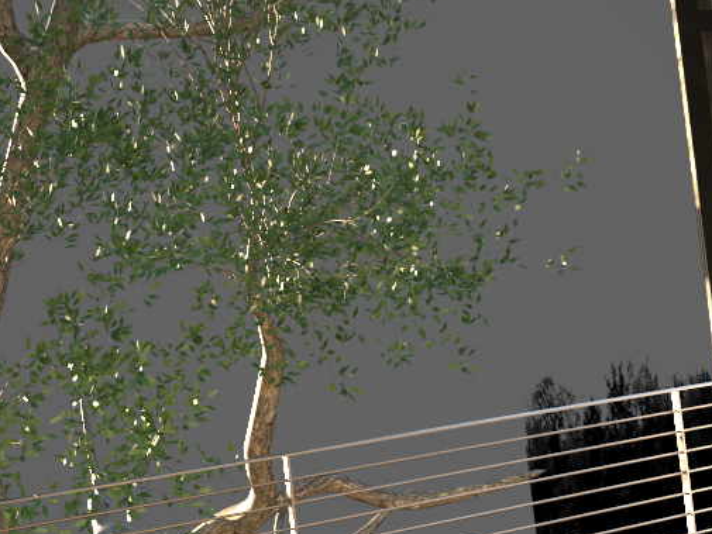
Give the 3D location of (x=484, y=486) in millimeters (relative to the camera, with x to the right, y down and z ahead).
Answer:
(1219, 2086, 11786)

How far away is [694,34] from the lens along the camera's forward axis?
12.5 ft

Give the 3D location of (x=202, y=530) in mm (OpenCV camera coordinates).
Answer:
(-1284, 2220, 10689)

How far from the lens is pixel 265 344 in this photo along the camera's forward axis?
366 inches

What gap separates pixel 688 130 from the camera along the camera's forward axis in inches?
149

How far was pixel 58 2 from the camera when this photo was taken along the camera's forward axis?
36.7ft

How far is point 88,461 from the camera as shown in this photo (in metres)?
7.66

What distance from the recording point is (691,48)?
3.80 meters

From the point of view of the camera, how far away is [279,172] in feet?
26.0

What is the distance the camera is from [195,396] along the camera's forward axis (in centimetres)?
730

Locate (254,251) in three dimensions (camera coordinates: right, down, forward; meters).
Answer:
(-0.51, -0.08, 6.37)

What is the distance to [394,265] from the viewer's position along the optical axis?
8.28m
